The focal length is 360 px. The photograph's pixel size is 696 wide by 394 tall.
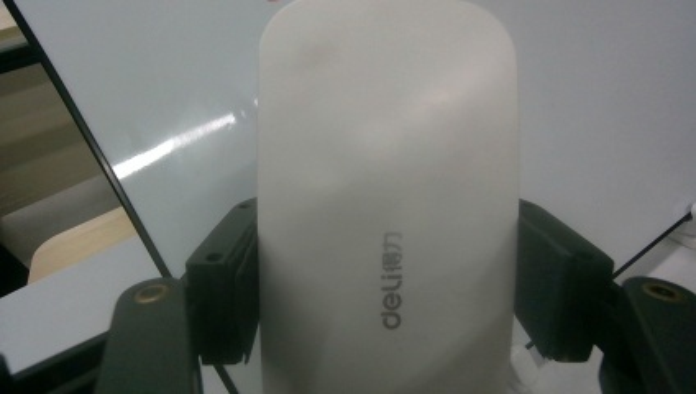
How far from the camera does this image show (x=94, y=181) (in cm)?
127.3

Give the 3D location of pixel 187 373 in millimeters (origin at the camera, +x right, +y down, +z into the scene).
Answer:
(-22, 25, 49)

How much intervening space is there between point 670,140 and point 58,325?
47.7cm

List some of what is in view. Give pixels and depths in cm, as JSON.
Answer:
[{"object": "eraser", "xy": [384, 204], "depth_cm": 8.2}]

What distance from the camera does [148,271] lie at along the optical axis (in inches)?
12.31

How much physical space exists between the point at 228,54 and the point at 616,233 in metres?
0.243

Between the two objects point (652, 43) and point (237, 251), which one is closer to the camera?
point (237, 251)

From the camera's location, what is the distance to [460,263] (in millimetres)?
85

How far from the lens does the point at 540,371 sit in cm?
21.0

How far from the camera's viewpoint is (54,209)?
48.99 inches

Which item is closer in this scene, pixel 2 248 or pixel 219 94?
pixel 219 94

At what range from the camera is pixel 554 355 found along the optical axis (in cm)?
7.4

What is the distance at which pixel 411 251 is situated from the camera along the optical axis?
3.29 inches

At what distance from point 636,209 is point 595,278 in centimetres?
20.8

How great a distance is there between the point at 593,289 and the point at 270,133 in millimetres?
75

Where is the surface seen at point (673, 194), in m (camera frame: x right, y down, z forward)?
(0.217, -0.002, 0.236)

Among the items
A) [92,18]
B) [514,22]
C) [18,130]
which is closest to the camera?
[92,18]

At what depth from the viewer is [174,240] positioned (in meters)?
0.147
